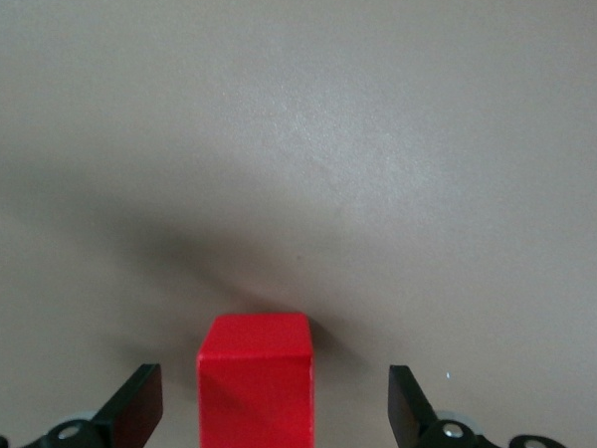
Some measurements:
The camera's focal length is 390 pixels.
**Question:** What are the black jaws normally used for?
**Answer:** Gripping and holding objects

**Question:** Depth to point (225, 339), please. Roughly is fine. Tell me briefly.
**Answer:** Point (225, 339) appears at a camera distance of 162 millimetres.

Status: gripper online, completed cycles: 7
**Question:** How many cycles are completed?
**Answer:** 7 cycles

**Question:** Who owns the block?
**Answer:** I can't tell who owns it from the photo.

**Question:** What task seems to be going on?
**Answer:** The gripper seems to be picking up or placing a red block.

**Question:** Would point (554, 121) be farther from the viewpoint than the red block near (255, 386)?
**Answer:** Yes.

